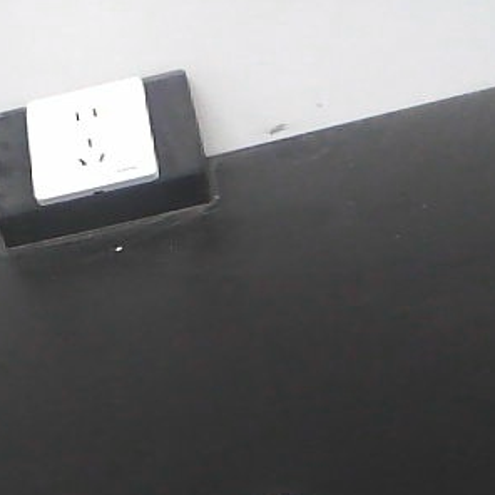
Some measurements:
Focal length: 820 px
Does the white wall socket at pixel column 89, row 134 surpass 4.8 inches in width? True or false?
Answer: False.
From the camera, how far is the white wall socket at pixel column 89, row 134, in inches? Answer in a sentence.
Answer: The white wall socket at pixel column 89, row 134 sits 23.0 inches from the camera.
